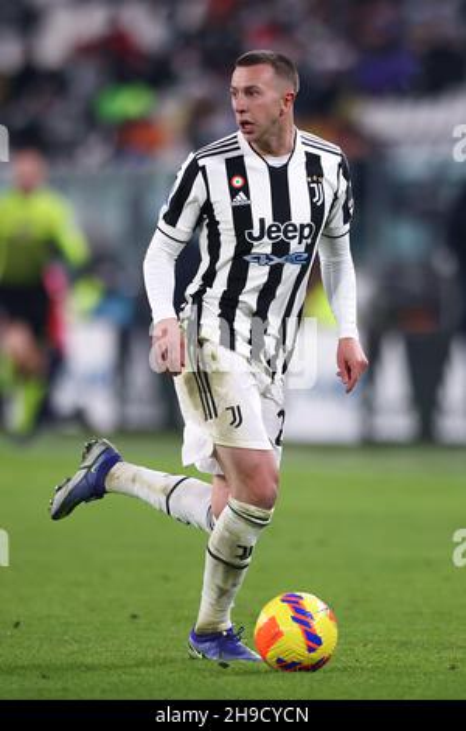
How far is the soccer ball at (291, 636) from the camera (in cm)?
1060.9
